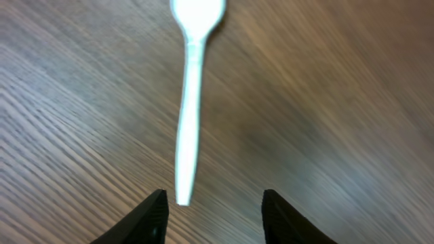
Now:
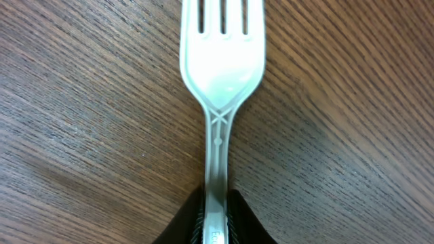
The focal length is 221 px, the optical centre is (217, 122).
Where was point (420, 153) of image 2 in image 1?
[332, 91]
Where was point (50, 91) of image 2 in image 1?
[79, 12]
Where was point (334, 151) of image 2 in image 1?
[265, 79]
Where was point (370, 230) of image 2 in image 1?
[294, 149]
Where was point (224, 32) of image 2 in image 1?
out of view
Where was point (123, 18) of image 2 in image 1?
out of view
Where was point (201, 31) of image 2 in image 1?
out of view
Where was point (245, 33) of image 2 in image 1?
out of view
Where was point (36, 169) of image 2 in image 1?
[65, 64]
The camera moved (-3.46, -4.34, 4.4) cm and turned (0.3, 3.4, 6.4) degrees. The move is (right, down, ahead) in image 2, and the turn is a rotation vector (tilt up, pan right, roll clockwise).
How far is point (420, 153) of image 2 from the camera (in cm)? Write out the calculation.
Same point in image 1: (332, 91)
Lens distortion: small
With the camera's turn undone = (332, 91) rotated by (-0.3, -3.4, -6.4) degrees = (312, 81)
Parallax in x = 312 - 420 = -108 px
Pixels from centre = 312 - 217 = 95 px
Depth = (focal length * move right - pixels from centre * move ahead) / parallax = (221 * (-3.46) - 95 * 4.4) / (-108) = (-764.66 - 418) / (-108) = -1182.66 / (-108) = 11.0 cm
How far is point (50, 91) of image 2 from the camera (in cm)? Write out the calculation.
Same point in image 1: (79, 12)
Lens distortion: small
With the camera's turn undone = (79, 12) rotated by (-0.3, -3.4, -6.4) degrees = (48, 26)
Parallax in y = 26 - 91 = -65 px
Pixels from centre = 26 - 122 = -96 px
Depth = (focal length * move down - pixels from centre * move ahead) / parallax = (221 * (-4.34) - (-96) * 4.4) / (-65) = (-959.14 - (-422.4)) / (-65) = -536.74 / (-65) = 8.3 cm
